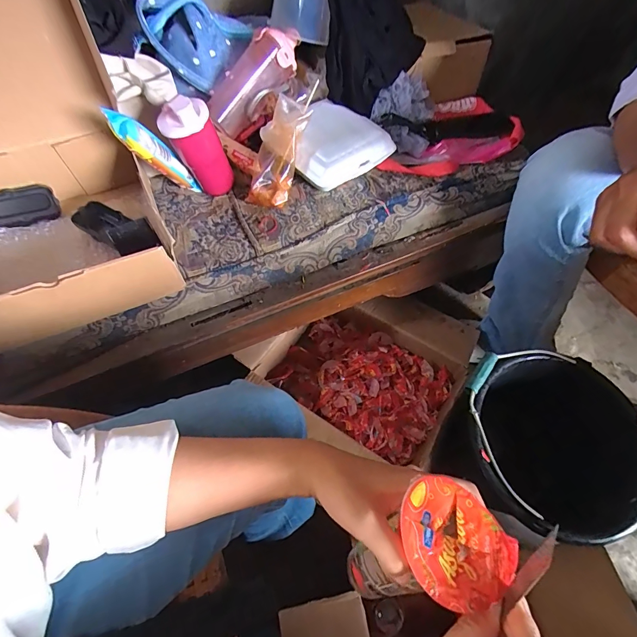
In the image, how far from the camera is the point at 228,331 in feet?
1.846

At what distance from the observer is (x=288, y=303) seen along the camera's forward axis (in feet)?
1.880

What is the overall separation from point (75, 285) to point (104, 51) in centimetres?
41.1

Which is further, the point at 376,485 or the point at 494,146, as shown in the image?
the point at 494,146

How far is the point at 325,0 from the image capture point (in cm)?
60.4

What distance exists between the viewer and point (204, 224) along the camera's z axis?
590 mm

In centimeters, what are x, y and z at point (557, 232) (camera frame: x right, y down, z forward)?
(33.5, -12.1, 50.3)

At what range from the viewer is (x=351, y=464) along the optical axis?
257 millimetres

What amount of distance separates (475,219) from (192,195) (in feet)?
1.659

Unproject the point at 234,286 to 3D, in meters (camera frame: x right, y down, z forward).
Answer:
(-0.129, -0.050, 0.554)

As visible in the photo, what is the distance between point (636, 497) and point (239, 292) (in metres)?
0.641

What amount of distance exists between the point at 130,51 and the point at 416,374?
761mm

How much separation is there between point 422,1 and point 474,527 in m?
1.142

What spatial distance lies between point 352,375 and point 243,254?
0.319 metres

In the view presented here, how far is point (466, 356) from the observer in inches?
28.08

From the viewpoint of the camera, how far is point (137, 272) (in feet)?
1.458

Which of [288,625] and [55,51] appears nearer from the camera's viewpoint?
[288,625]

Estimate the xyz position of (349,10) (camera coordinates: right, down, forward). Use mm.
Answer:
(49, -496, 579)

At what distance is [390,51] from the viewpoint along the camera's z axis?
59.4 centimetres

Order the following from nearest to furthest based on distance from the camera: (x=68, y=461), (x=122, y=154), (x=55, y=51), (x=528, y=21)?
(x=68, y=461), (x=122, y=154), (x=55, y=51), (x=528, y=21)

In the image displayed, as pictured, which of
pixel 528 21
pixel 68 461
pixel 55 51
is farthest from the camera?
pixel 528 21

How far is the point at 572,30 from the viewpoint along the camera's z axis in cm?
118.6

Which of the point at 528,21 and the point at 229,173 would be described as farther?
the point at 528,21
